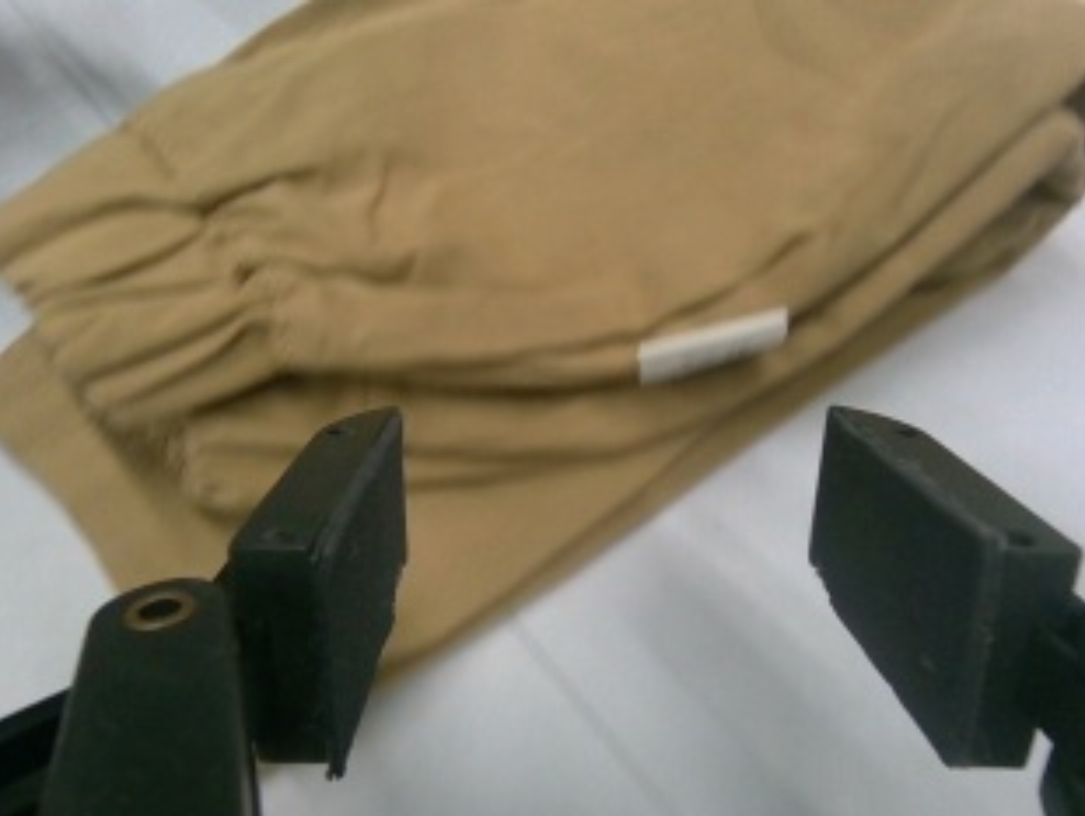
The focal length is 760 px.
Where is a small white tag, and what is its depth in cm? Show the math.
Position in the image: (712, 344)
Opposite edges: (638, 365), (784, 328)
Span in pixels = √((784 − 638)² + (365 − 328)²) = 151 px
Physical span ≈ 2.8 cm
Distance = focal length × physical span ÷ span in pixels = 760 × 2.8 ÷ 151 = 14.1 cm
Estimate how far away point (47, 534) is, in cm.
17.2
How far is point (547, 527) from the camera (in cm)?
14.8
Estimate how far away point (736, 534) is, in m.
0.145
